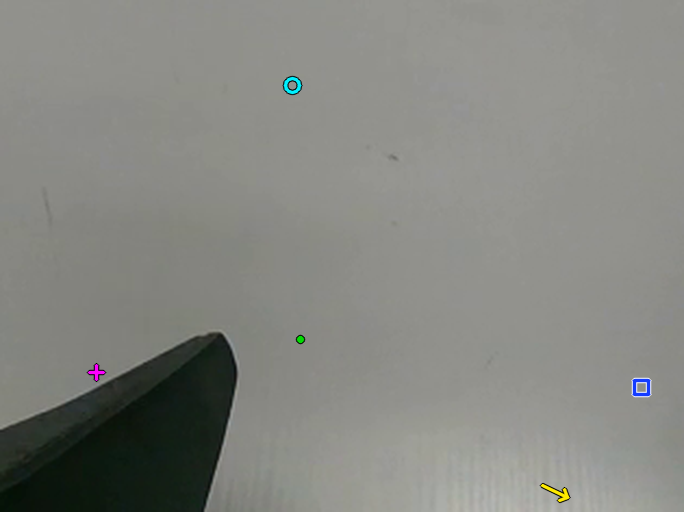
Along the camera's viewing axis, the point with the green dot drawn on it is 376 mm out.
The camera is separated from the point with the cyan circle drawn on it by 414 mm.
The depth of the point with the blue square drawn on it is 374 mm.
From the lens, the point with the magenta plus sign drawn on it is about 368 mm away.
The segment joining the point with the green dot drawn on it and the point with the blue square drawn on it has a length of 155 mm.
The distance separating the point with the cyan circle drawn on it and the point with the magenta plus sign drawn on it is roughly 156 mm.
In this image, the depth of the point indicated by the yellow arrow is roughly 358 mm.
